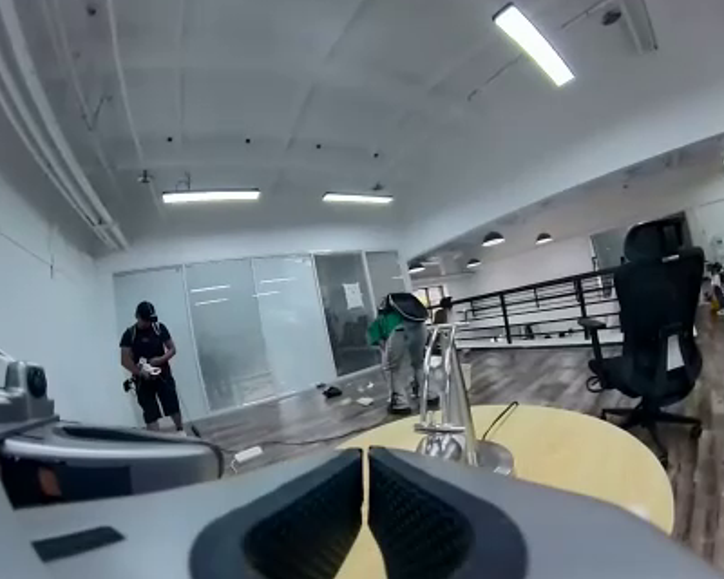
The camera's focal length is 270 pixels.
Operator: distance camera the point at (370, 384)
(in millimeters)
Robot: The estimated depth of the point at (370, 384) from the camera is 3955mm.
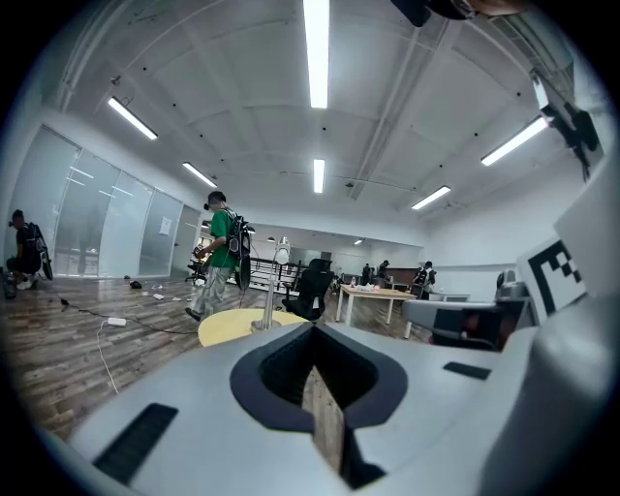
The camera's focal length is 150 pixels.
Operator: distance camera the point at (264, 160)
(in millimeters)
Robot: The estimated depth of the point at (264, 160) from the camera is 3564mm.
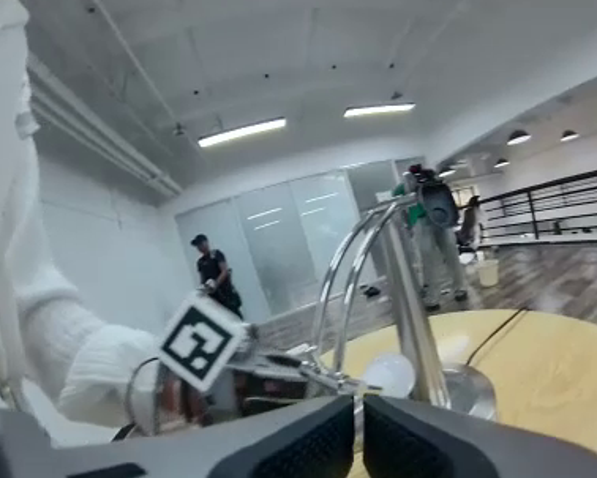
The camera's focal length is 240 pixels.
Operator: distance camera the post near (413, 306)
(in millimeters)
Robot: The estimated depth of the post near (413, 306) from the camera is 204mm.
